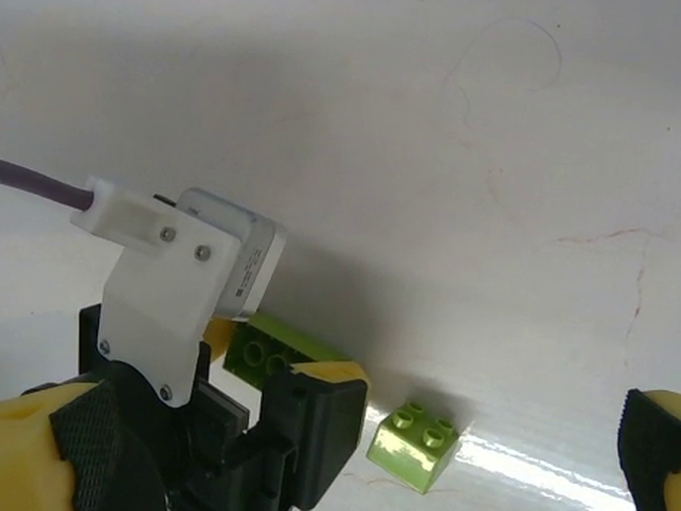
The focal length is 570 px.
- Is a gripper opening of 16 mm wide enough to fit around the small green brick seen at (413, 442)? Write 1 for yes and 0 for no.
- 0
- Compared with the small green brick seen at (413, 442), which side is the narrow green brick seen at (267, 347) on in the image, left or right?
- left
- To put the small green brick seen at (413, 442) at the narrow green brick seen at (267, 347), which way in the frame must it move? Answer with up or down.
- up
